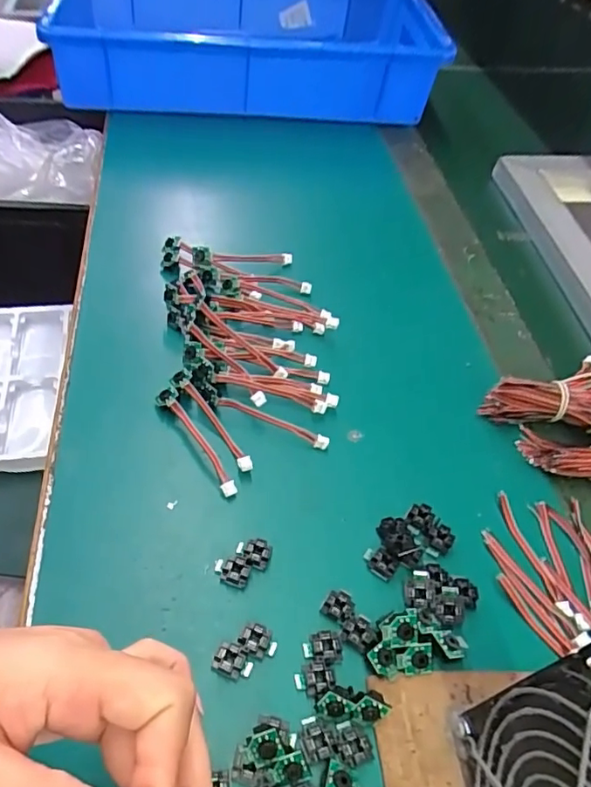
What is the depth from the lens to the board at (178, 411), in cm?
33.7
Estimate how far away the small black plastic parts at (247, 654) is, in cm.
26.4
